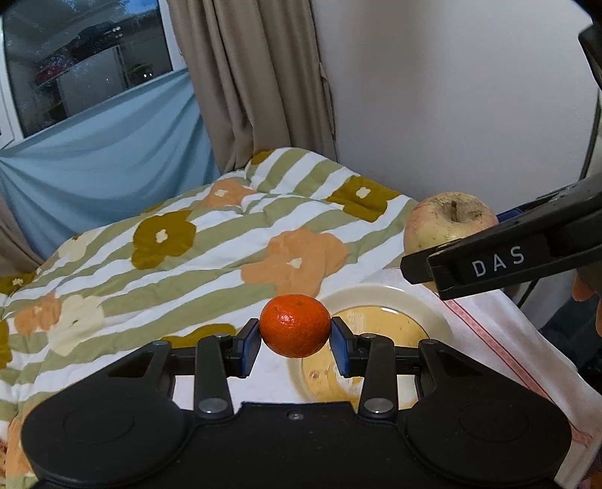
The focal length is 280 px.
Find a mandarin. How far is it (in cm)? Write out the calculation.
Position in the image: (293, 323)
Endpoints: (259, 326), (330, 326)
Span in the image = 330 − 259 = 71 px
Actual span ≈ 3.6 cm
Distance = focal length × actual span / span in the image = 280 × 3.6 / 71 = 14.2 cm
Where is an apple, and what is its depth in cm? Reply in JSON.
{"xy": [448, 216], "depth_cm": 15.0}
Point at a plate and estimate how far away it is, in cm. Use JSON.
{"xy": [371, 308], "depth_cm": 36.0}
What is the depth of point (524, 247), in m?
0.07
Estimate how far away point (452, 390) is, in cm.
6.1
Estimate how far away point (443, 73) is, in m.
0.65
